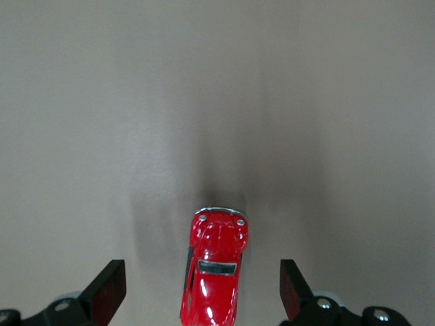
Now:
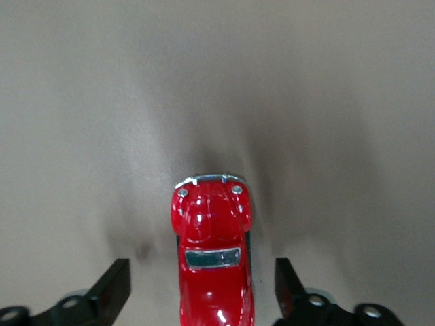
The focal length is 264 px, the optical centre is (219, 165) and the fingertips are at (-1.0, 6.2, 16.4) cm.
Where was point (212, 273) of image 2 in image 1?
[214, 279]
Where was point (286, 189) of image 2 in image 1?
[270, 223]
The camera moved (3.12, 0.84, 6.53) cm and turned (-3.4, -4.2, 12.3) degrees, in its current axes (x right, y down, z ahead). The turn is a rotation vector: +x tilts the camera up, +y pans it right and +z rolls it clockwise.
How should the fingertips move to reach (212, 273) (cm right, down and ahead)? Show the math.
Same point in image 1: (214, 279)
Lens distortion: small
With the camera's turn undone = (214, 279) rotated by (3.4, 4.2, -12.3) degrees = (255, 258)
Parallax in x = 255 - 212 = 43 px
Pixels from centre = 255 - 219 = 36 px
Depth = (focal length * move right - pixels from centre * move ahead) / parallax = (264 * 3.12 - 36 * 6.53) / 43 = (823.68 - 235.08) / 43 = 588.6 / 43 = 13.7 cm
Right of the camera = (x - centre x) * depth / focal length = (212 - 219) * 13.7 / 264 = -0.4 cm
Down from the camera = (y - centre y) * depth / focal length = (273 - 165) * 13.7 / 264 = 5.6 cm
Offset = (right, down, depth) - fingertips = (-0.4, 5.6, 13.7) - (-1.0, 6.2, 16.4) = (0.6, -0.6, -2.7) cm
Between the fingers? maybe
